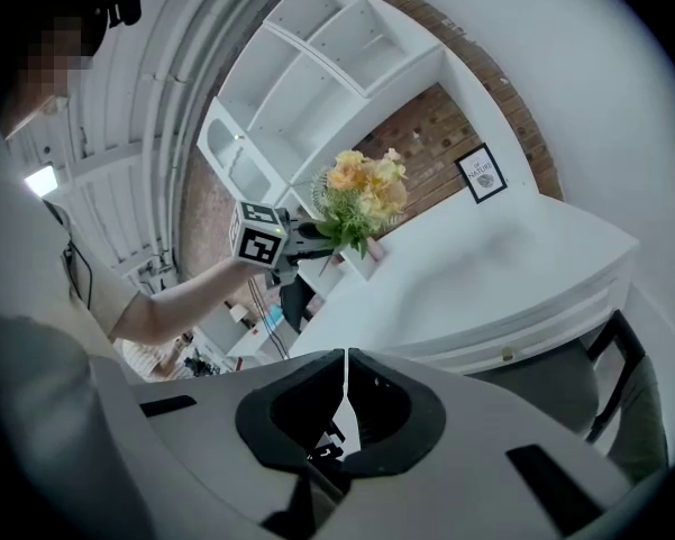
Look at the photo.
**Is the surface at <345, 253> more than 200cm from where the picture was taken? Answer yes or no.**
No

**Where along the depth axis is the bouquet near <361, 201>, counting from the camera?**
20.3cm

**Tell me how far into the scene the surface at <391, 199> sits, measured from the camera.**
20.3cm

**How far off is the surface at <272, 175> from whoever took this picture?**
59.3cm

